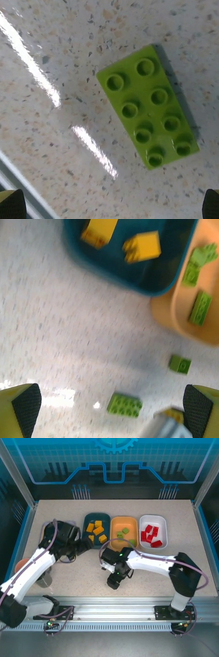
the long green brick at (149, 114) relative offset (hand frame) (inches; positive means right and up and forward): (+0.7, +0.8, +1.6)
